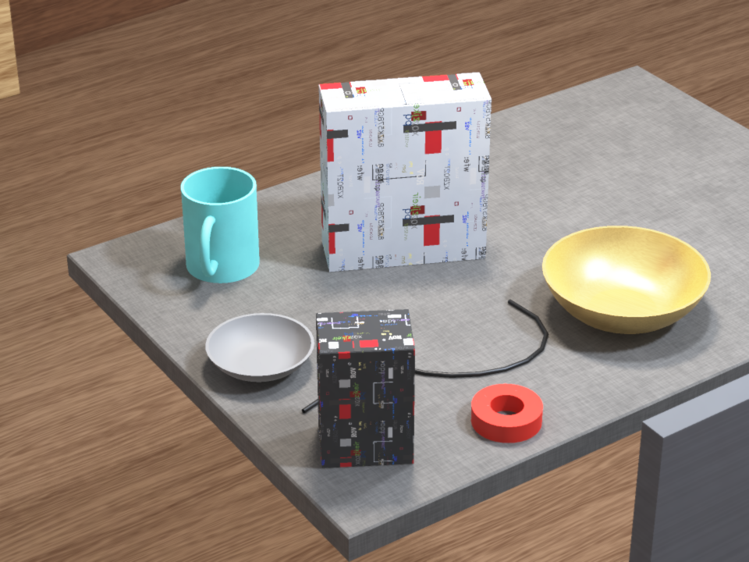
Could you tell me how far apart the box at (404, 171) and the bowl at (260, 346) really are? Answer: 0.24m
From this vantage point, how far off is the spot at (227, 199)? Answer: 2.00m
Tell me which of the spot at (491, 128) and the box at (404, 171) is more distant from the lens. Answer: The spot at (491, 128)
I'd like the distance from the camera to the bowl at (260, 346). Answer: 1.86m
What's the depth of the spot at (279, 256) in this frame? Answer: 2.01m
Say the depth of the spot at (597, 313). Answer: 1.83m
